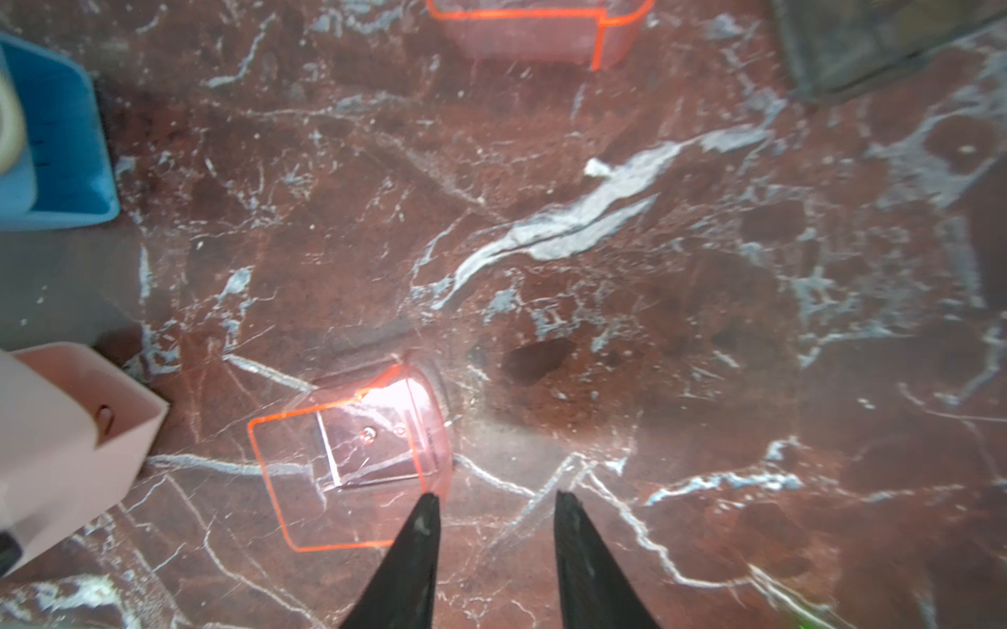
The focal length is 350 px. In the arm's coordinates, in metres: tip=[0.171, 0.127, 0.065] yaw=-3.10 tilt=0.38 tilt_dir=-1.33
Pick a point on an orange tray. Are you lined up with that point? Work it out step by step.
Orange tray: at (529, 31)
Where the gripper would land: (507, 429)
Offset right in the picture: about 0.007 m
Offset up in the picture: about 0.137 m
Picture right, in the arm's axes = (cos(yaw), sin(yaw)) = (cos(-3.10), sin(-3.10)) = (-0.999, -0.042)
Picture up, in the arm's axes = (-sin(yaw), cos(yaw)) = (0.042, -0.999)
Move = offset right * picture right + offset up * picture up = 0.007 * (-0.999, -0.042) + 0.137 * (0.042, -0.999) = (-0.001, -0.137) m
Target = tip + move = (0.171, 0.127) + (-0.001, -0.137) = (0.170, -0.010) m
Length of the move = sqrt((-0.001)^2 + (-0.137)^2) = 0.137 m
Lined up (within 0.02 m)? 0.137 >= 0.02, so no
